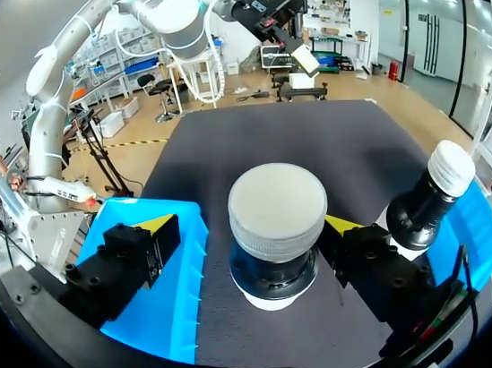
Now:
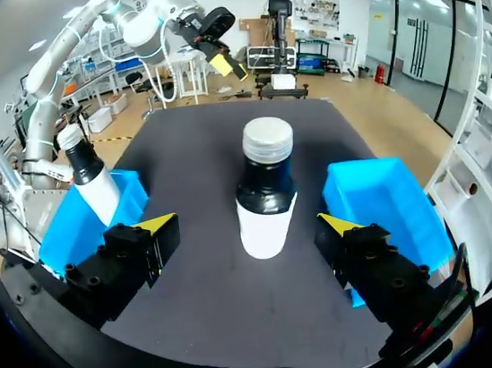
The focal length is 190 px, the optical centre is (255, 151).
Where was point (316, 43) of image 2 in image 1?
[330, 41]
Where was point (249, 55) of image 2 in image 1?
[263, 54]
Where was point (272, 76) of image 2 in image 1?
[290, 75]
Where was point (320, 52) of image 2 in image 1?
[333, 50]
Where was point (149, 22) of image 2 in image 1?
[186, 5]
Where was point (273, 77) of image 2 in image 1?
[291, 76]
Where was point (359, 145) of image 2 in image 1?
[416, 151]
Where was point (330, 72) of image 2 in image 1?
[344, 69]
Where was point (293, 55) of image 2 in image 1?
hidden
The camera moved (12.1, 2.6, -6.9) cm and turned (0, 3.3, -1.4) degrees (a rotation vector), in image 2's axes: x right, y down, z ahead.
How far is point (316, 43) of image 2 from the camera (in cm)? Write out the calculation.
In image 1: (330, 41)
Lens distortion: too large to triangulate
Depth ~ 353.5 cm
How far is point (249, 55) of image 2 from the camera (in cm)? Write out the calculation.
In image 1: (263, 54)
Lens distortion: too large to triangulate
Depth ~ 344.0 cm
